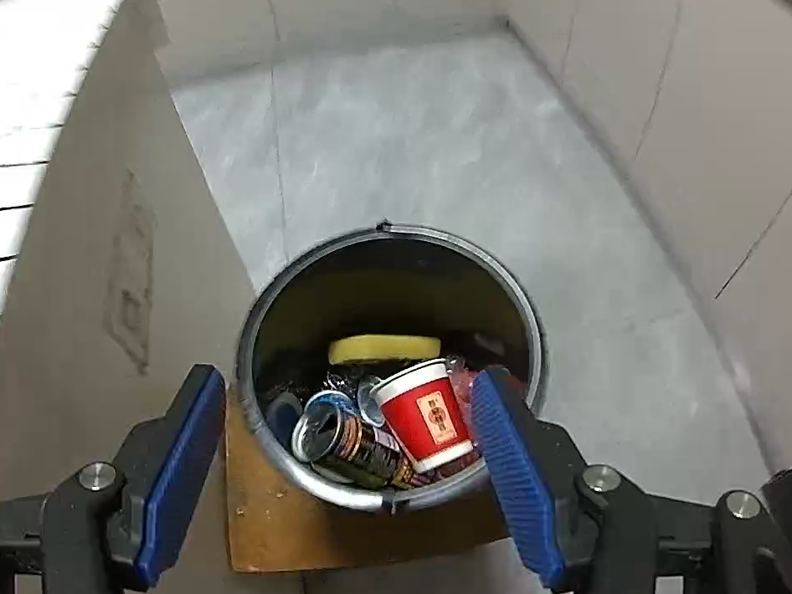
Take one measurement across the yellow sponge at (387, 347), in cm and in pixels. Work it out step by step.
True size ≈ 11.2 cm
Opposite edges: (328, 351), (440, 344)
Size in pixels = √((440 − 328)² + (351 − 344)²) = 112 px
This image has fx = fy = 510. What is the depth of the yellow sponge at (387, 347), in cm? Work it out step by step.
Depth = focal length × true size ÷ size in pixels = 510 × 11.2 ÷ 112 = 51.0 cm
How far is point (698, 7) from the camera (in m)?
0.749
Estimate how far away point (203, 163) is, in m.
1.556
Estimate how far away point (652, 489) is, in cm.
79.9
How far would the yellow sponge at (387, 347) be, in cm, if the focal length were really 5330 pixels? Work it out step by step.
Depth = focal length × true size ÷ size in pixels = 5330 × 11.2 ÷ 112 = 533.0 cm
